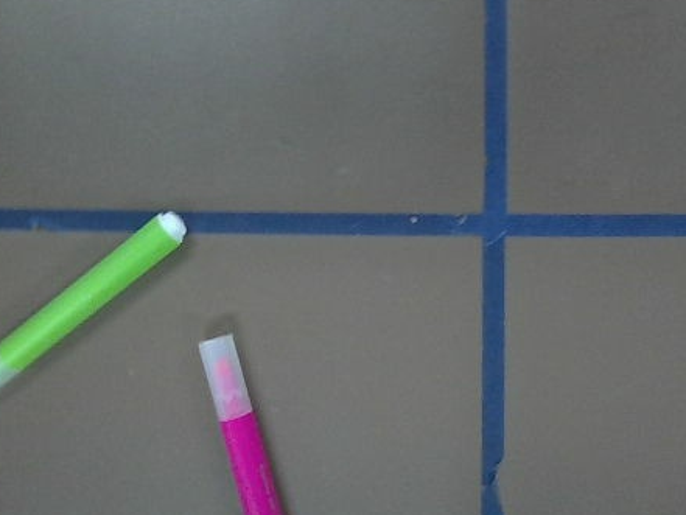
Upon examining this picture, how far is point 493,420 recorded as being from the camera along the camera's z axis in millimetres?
314

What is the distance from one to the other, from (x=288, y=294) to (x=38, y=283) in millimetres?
112

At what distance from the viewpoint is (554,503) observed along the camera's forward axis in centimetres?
31.1

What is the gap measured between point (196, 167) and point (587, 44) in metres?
0.178

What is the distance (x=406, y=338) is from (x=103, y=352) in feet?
0.444

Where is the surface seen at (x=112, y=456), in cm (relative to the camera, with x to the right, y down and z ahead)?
(-10.3, 8.9, 32.2)

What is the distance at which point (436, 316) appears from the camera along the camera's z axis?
1.037 feet

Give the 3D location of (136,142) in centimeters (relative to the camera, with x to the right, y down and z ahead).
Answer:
(-9.2, -5.1, 32.5)

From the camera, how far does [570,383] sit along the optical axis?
312 millimetres

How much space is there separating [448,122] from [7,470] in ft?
0.825

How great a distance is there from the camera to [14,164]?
0.328 metres

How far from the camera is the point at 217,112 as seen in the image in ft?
1.062

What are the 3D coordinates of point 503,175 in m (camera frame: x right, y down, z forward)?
(0.070, -0.036, 0.316)

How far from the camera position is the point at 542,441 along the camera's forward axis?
31.2 cm

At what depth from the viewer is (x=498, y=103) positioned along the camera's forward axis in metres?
0.317

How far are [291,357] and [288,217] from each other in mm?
62

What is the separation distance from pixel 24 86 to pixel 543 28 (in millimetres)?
231

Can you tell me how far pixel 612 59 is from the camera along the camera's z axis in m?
0.315
